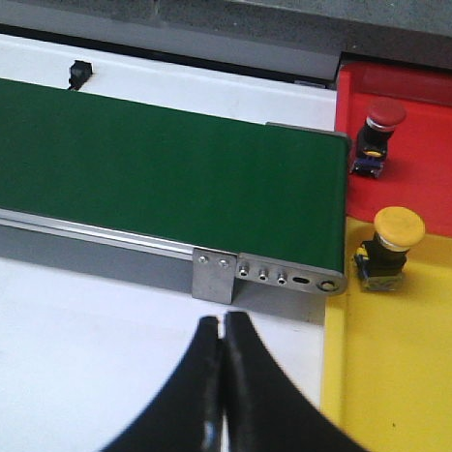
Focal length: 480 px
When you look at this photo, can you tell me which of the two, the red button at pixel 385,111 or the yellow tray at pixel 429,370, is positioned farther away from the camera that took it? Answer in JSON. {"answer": "red button"}
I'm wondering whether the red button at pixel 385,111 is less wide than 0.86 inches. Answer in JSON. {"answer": false}
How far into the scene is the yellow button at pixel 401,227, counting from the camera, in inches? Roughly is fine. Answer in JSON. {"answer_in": 14}
